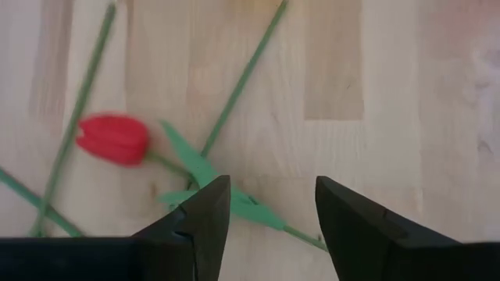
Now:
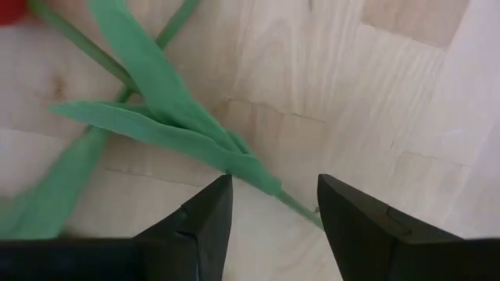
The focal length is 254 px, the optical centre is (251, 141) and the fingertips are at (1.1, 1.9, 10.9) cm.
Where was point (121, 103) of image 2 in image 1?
[186, 190]
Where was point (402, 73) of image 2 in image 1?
[341, 140]
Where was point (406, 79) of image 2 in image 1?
[346, 142]
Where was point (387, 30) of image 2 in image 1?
[321, 119]
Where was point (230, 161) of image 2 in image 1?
[249, 210]
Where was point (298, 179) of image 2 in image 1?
[299, 218]
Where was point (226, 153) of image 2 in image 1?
[246, 206]
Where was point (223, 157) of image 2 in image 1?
[245, 209]
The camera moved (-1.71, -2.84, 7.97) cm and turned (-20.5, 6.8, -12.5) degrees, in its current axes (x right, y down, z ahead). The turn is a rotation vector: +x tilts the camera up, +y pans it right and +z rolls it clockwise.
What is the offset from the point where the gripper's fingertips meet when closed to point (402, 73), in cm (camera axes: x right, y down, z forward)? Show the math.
In image 1: (341, 140)
Lens distortion: small
Without the rotation = (341, 140) rotated by (20.5, -6.8, 12.5) degrees = (320, 65)
Parallax in x = 320 − 402 = -82 px
Pixels from centre = 320 − 251 = 69 px
Depth = (focal length × move right − pixels from centre × move ahead) ÷ parallax = (254 × (-1.71) − 69 × 7.97) ÷ (-82) = (-434.34 − 549.93) ÷ (-82) = -984.27 ÷ (-82) = 12.0 cm
Right of the camera = (x − centre x) × depth ÷ focal length = (402 − 251) × 12.0 ÷ 254 = 7.1 cm
Down from the camera = (y − centre y) × depth ÷ focal length = (73 − 141) × 12.0 ÷ 254 = -3.2 cm
Offset = (right, down, depth) − fingertips = (7.1, -3.2, 12.0) − (1.1, 1.9, 10.9) = (6.0, -5.1, 1.1) cm
If I closed now, would that point be between the fingertips? no
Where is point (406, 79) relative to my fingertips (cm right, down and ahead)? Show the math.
In image 1: (346, 142)
Lens distortion: small
Without the rotation = (346, 142) rotated by (20.5, -6.8, 12.5) degrees = (324, 68)
Parallax in x = 324 − 406 = -82 px
Pixels from centre = 324 − 251 = 73 px
Depth = (focal length × move right − pixels from centre × move ahead) ÷ parallax = (254 × (-1.71) − 73 × 7.97) ÷ (-82) = (-434.34 − 581.81) ÷ (-82) = -1016.15 ÷ (-82) = 12.4 cm
Right of the camera ≈ 7.7 cm
Down from the camera ≈ -3.1 cm
Offset = (right, down, depth) − fingertips = (7.7, -3.1, 12.4) − (1.1, 1.9, 10.9) = (6.6, -5.0, 1.5) cm
If I closed now, would that point be between the fingertips? no
